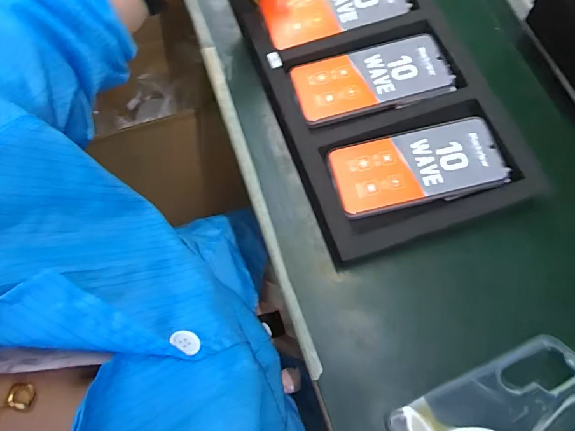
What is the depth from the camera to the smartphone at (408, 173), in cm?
40.5
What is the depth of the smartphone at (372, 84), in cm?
44.1
